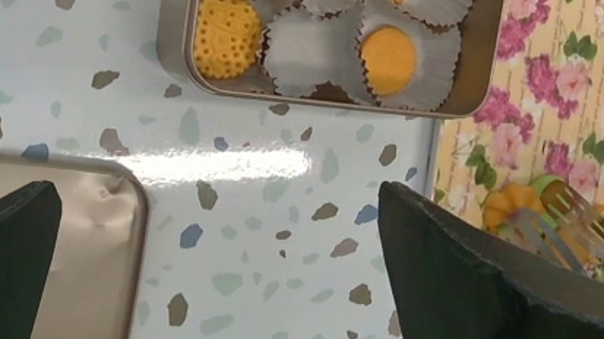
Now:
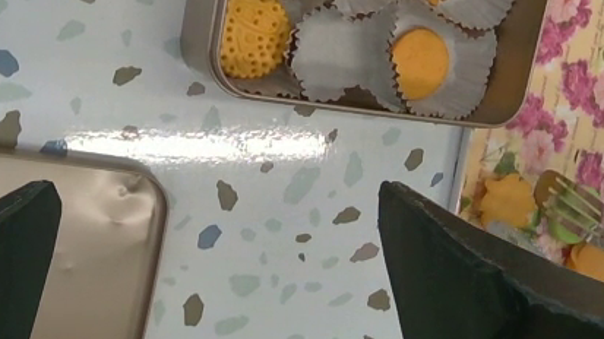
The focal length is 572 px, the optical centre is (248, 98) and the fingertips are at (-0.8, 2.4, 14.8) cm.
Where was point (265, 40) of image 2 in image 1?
[238, 40]
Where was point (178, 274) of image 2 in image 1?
[162, 275]
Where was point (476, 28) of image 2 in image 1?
[440, 25]
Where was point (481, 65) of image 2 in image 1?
[447, 60]
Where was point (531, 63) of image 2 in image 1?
[492, 57]
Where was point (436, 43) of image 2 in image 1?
[403, 40]
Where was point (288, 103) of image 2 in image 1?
[264, 98]
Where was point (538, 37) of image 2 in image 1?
[498, 32]
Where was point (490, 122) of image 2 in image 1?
[456, 112]
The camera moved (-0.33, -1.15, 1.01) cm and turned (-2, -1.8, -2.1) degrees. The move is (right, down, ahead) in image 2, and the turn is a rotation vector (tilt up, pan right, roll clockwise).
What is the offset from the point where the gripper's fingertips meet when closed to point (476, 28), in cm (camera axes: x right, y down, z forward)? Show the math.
Same point in image 1: (440, 25)
Lens distortion: small
Without the rotation = (440, 25) rotated by (2, 1.8, 2.1) degrees = (464, 11)
Parallax in y = 11 - 28 = -17 px
Pixels from centre = 11 - 98 = -87 px
Depth = (focal length · move down - pixels from centre · move ahead) / parallax = (572 · (-1.15) - (-87) · 1.01) / (-17) = (-657.8 - (-87.87)) / (-17) = -569.93 / (-17) = 33.5 cm
Right of the camera = (x - centre x) · depth / focal length = (476 - 248) · 33.5 / 572 = 13.4 cm
Down from the camera = (y - centre y) · depth / focal length = (28 - 98) · 33.5 / 572 = -4.1 cm
Offset = (right, down, depth) - fingertips = (13.4, -4.1, 33.5) - (-0.8, 2.4, 14.8) = (14.2, -6.5, 18.7) cm
Would the fingertips close on that exact spot? no
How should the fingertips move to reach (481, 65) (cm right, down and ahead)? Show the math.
Same point in image 1: (447, 60)
Lens distortion: small
Without the rotation = (447, 60) rotated by (2, 1.8, 2.1) degrees = (470, 47)
Parallax in y = 47 - 65 = -18 px
Pixels from centre = 47 - 98 = -51 px
Depth = (focal length · move down - pixels from centre · move ahead) / parallax = (572 · (-1.15) - (-51) · 1.01) / (-18) = (-657.8 - (-51.51)) / (-18) = -606.29 / (-18) = 33.7 cm
Right of the camera ≈ 13.9 cm
Down from the camera ≈ -2.0 cm
Offset = (right, down, depth) - fingertips = (13.9, -2.0, 33.7) - (-0.8, 2.4, 14.8) = (14.7, -4.4, 18.9) cm
Would the fingertips close on that exact spot? no
